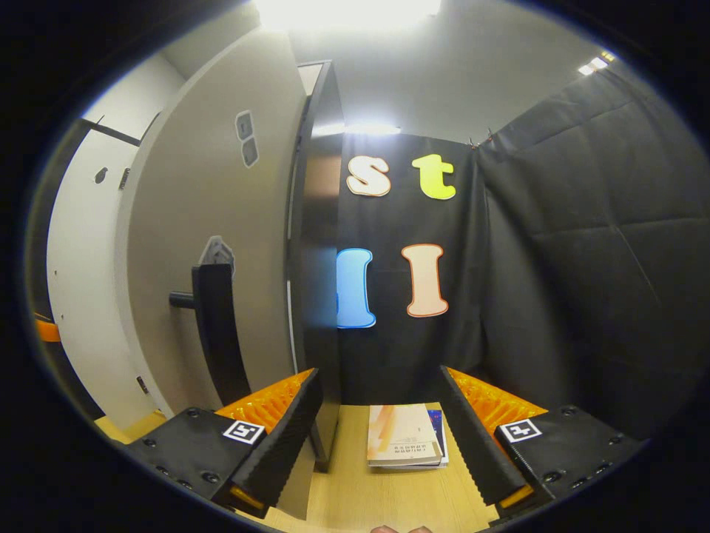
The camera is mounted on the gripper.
The z-distance from the camera to the point at (423, 355) is 85.7 centimetres.
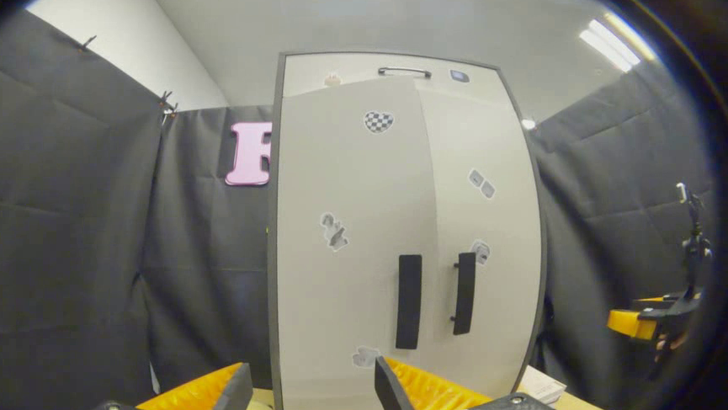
The z-distance from the camera to the point at (436, 74) is 54.7 centimetres.
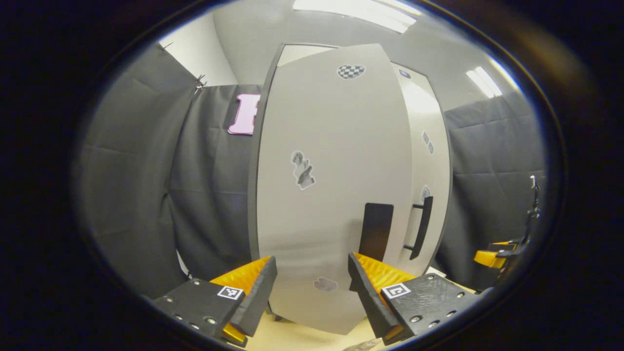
The z-distance from the camera to the point at (195, 236) is 61.5 centimetres.
